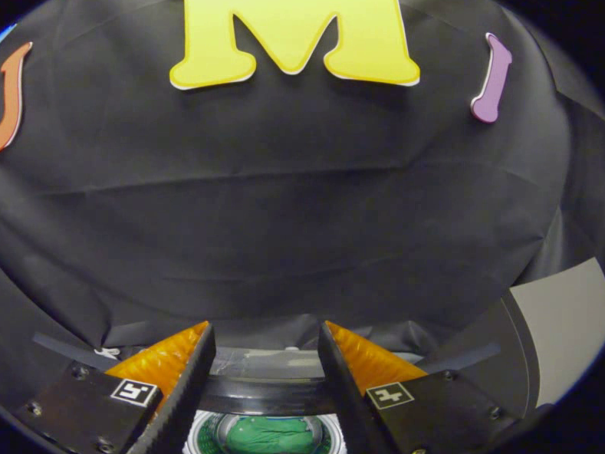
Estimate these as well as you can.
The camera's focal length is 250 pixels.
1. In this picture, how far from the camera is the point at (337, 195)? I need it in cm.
The camera is separated from the point at (337, 195) by 43.9 cm.
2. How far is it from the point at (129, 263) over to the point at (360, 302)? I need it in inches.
Straight-line distance, the point at (129, 263) to the point at (360, 302): 26.6 in.
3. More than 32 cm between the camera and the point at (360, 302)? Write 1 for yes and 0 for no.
1
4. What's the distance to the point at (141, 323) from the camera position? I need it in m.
The point at (141, 323) has a depth from the camera of 0.716 m.
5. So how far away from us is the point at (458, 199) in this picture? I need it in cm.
Looking through the camera, the point at (458, 199) is about 49.6 cm away.
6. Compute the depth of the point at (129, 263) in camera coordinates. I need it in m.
The z-distance from the camera to the point at (129, 263) is 0.484 m.
